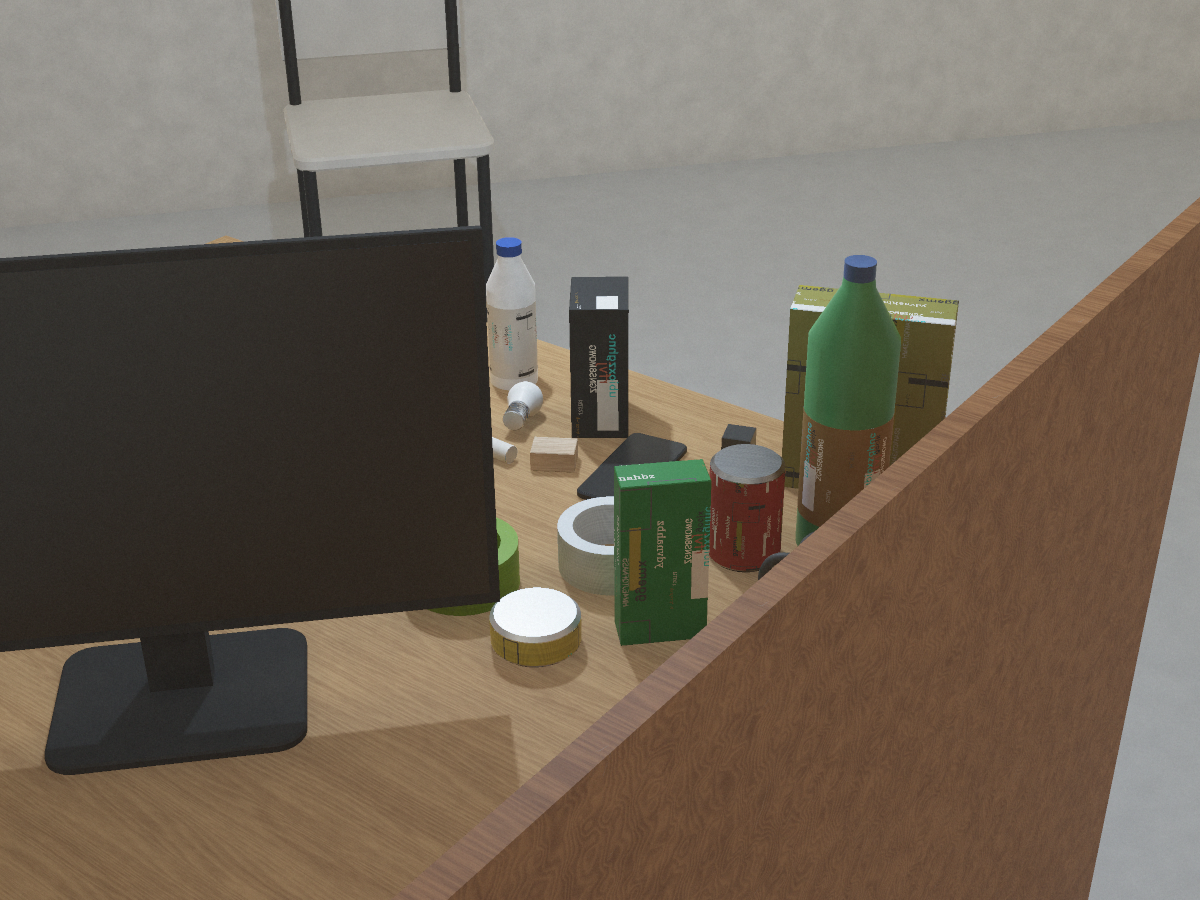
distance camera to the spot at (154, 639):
1.37 m
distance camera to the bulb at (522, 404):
1.81 m
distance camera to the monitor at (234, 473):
1.29 m
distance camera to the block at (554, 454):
1.73 m
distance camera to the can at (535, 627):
1.44 m
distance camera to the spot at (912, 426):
1.64 m
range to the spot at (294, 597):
1.36 m
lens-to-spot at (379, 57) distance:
4.28 m
